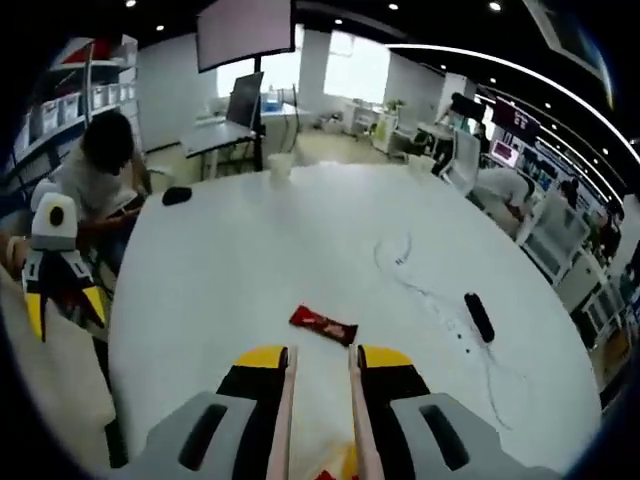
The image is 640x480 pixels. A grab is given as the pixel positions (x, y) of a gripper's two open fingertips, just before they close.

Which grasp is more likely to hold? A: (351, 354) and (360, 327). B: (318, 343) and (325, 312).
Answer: B

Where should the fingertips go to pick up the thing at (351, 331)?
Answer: [[316, 340], [328, 314]]

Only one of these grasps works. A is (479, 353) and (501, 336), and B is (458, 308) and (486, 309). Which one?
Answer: B

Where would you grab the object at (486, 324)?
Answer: [[464, 323], [489, 316]]

